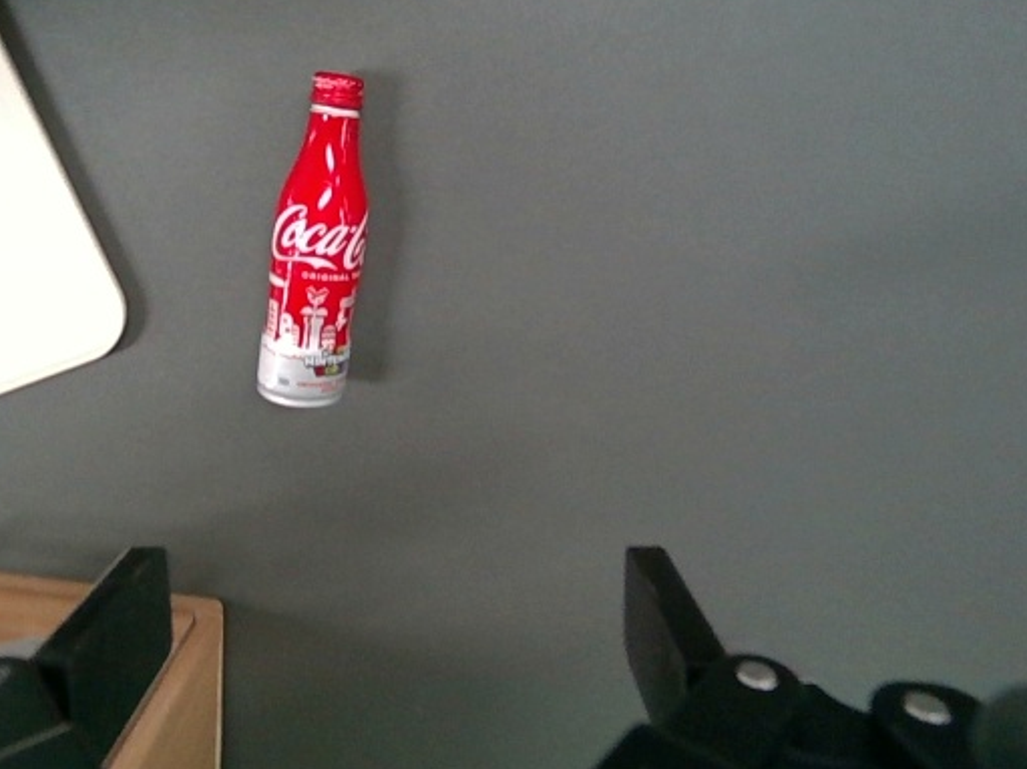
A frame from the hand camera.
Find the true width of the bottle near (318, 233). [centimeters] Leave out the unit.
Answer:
5
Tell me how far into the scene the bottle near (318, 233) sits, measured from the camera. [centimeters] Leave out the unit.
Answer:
42
